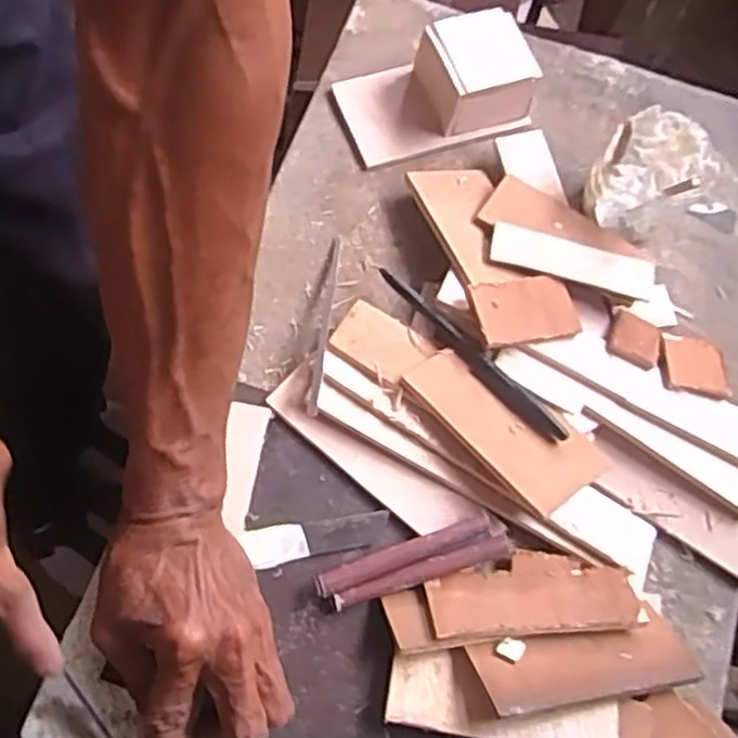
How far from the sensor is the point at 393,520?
44.7 cm

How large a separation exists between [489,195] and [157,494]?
30.9 cm

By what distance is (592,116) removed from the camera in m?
0.601

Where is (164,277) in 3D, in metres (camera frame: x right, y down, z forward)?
(-0.082, -0.036, 0.308)

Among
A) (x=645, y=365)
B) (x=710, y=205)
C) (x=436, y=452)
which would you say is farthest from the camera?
(x=710, y=205)

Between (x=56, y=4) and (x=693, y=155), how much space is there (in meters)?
0.419

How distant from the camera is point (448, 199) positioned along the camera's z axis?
53.9cm

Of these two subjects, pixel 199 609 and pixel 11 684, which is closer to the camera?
pixel 199 609

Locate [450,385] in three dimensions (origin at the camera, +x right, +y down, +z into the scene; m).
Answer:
(0.046, 0.011, 0.468)

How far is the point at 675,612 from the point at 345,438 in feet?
0.689

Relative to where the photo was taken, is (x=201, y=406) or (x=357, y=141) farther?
(x=357, y=141)

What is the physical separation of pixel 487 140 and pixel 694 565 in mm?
307

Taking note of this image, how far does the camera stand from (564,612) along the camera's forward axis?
416 mm

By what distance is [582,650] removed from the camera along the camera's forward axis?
41.1cm

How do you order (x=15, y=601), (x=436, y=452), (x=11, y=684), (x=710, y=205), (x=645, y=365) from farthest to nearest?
(x=11, y=684) > (x=710, y=205) > (x=645, y=365) > (x=436, y=452) > (x=15, y=601)

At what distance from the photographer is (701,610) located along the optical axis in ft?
1.526

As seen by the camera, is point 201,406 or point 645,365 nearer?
point 201,406

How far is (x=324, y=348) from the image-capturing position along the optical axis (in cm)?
46.9

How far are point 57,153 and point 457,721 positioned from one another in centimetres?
44.6

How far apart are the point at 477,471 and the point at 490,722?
134mm

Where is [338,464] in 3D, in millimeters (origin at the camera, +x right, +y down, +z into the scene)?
(-19, 56, 456)

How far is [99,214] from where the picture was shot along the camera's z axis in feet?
1.006

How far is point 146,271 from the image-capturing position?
30.6cm
